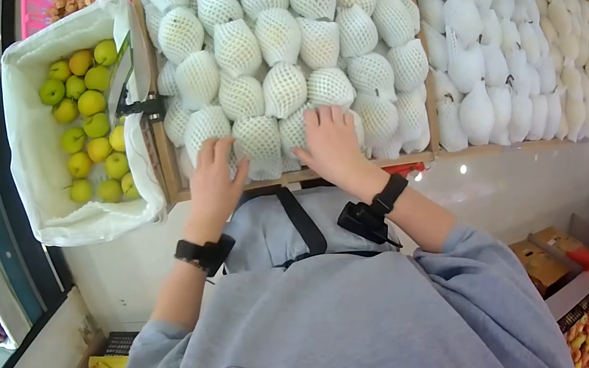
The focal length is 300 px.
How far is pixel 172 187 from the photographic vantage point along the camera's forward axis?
537 millimetres

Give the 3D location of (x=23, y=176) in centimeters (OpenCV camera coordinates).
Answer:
(-53.9, -3.2, 41.2)

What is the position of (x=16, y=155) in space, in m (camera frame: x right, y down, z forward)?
(-0.545, -0.078, 0.396)

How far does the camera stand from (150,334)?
309 millimetres

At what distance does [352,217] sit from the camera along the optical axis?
0.381 meters

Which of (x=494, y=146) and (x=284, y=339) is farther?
(x=494, y=146)

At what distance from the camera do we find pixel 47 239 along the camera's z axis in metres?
0.443

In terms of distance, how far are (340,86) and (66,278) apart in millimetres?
1521

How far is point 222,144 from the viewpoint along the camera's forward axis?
410 millimetres

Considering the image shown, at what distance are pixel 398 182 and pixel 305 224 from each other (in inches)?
5.39

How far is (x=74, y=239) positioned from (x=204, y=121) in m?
0.358

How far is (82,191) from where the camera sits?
1.978ft

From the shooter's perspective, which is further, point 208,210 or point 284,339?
point 208,210

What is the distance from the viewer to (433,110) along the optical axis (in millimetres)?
590

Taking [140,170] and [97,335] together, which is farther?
[97,335]

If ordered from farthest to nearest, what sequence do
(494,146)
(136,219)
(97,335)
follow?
(97,335)
(494,146)
(136,219)

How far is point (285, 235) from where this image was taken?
398 millimetres

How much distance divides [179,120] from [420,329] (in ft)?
1.567

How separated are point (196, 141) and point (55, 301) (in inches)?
49.18

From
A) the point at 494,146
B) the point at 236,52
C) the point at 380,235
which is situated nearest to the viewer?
the point at 380,235

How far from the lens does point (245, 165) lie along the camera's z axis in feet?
1.452

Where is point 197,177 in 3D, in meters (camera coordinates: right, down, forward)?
(-0.138, -0.011, 0.408)

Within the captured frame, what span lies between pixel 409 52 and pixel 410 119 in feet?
0.413
